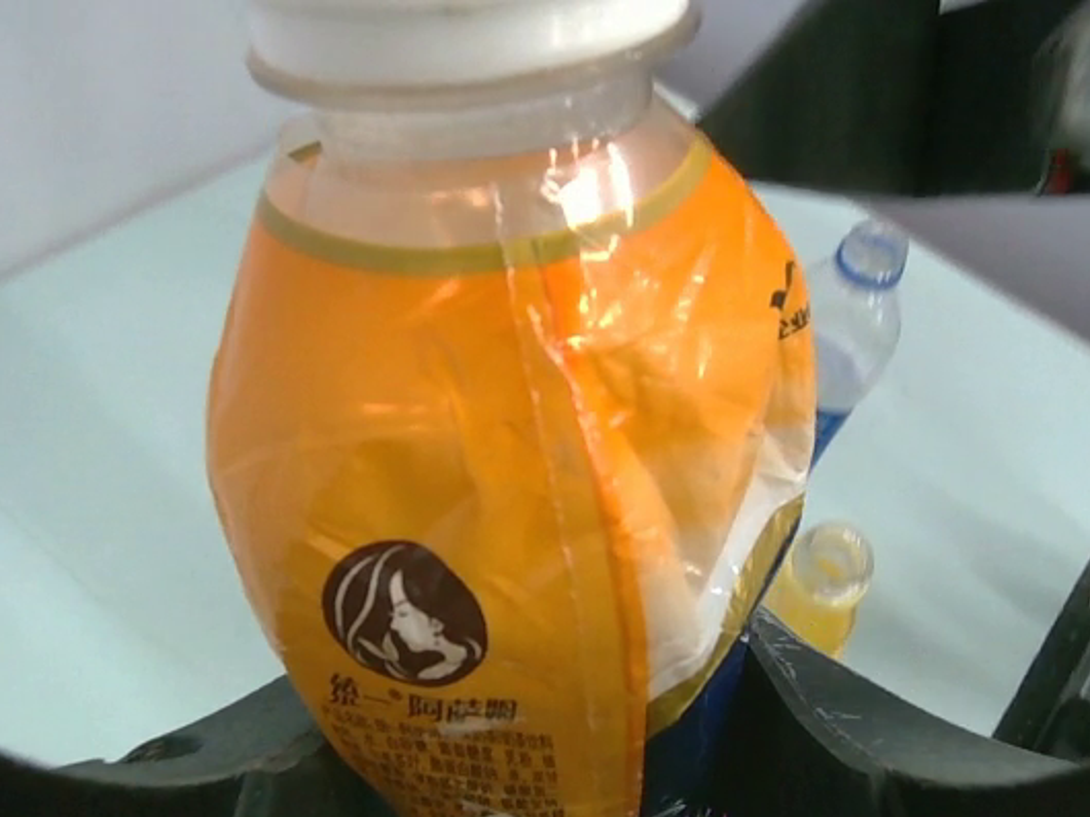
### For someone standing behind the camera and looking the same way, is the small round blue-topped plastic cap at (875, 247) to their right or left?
Right

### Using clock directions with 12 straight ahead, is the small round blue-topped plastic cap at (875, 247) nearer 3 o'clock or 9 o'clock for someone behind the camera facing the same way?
3 o'clock

